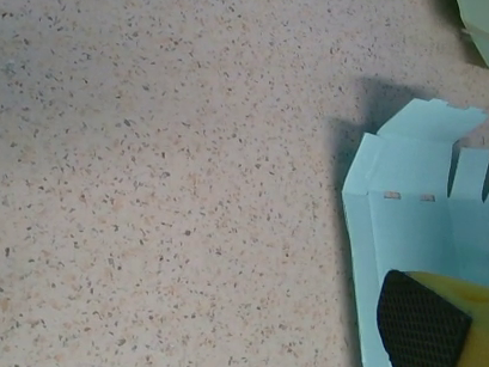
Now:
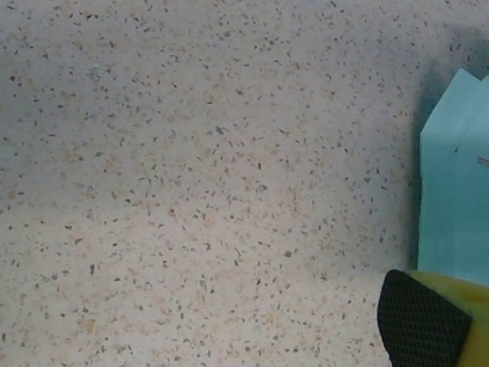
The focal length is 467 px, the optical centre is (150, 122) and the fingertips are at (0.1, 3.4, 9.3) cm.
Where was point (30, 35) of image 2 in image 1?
out of view
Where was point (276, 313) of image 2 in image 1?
[177, 285]
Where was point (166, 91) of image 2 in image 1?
[78, 86]
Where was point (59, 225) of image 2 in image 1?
out of view
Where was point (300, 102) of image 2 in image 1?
[201, 97]
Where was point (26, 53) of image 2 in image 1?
out of view
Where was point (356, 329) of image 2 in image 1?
[246, 295]
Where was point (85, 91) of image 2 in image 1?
[0, 85]
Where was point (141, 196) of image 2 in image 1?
[54, 183]
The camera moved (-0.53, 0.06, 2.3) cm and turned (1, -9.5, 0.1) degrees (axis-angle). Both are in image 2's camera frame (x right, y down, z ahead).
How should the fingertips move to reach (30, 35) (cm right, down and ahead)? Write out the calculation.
In image 1: out of view, so can't triangulate
Estimated depth ≈ 23.2 cm
Right of the camera = (x − centre x) × depth / focal length = (30 − 150) × 23.2 / 467 = -6.0 cm
Down from the camera = (y − centre y) × depth / focal length = (35 − 122) × 23.2 / 467 = -4.3 cm
Offset = (right, down, depth) − fingertips = (-6.0, -4.3, 23.2) − (0.1, 3.4, 9.3) = (-6.1, -7.7, 13.9) cm
Would closing now pinch that exact spot? no
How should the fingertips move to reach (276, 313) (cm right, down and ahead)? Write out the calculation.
In image 1: (177, 285)
Lens distortion: small, but the shift is too small to rely on once the turn is undone
Estimated depth ≈ 23.5 cm
Right of the camera = (x − centre x) × depth / focal length = (276 − 150) × 23.5 / 467 = 6.3 cm
Down from the camera = (y − centre y) × depth / focal length = (313 − 122) × 23.5 / 467 = 9.6 cm
Offset = (right, down, depth) − fingertips = (6.3, 9.6, 23.5) − (0.1, 3.4, 9.3) = (6.2, 6.2, 14.2) cm
Would closing now pinch that exact spot? no
